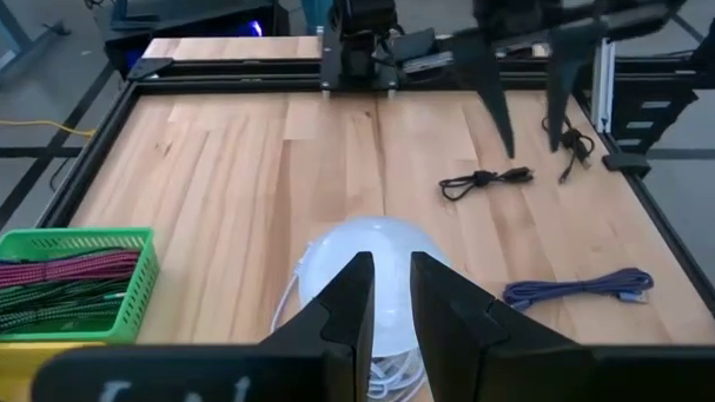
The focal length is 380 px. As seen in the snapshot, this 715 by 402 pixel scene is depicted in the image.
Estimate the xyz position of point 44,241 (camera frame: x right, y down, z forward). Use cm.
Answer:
(-32.4, 4.1, 39.1)

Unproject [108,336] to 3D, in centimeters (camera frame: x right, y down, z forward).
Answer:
(-21.0, 11.5, 31.9)

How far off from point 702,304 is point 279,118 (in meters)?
0.574

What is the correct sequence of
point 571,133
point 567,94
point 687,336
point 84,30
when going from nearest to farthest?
point 567,94, point 687,336, point 571,133, point 84,30

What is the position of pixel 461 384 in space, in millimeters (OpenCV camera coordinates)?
(19, 33, 68)

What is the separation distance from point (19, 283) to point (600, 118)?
744 mm

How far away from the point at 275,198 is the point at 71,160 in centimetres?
168.6

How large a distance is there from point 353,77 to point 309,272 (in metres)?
0.456

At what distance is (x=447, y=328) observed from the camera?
74 millimetres

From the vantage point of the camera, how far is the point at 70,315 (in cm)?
34.5

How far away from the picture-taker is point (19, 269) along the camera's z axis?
0.342 metres

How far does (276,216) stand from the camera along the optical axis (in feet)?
1.545

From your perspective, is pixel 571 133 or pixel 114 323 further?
pixel 571 133

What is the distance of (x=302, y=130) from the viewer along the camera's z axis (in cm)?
57.2

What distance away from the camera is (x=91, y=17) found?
2.545 meters

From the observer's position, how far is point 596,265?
0.427 m

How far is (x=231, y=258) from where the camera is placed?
0.431 m

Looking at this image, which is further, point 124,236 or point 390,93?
point 390,93

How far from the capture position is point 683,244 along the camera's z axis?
17.53 inches

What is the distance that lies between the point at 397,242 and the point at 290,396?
8.22 inches

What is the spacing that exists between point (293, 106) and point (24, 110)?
6.820 ft

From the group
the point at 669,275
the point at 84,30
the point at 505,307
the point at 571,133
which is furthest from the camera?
the point at 84,30

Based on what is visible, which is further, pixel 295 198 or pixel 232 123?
pixel 232 123
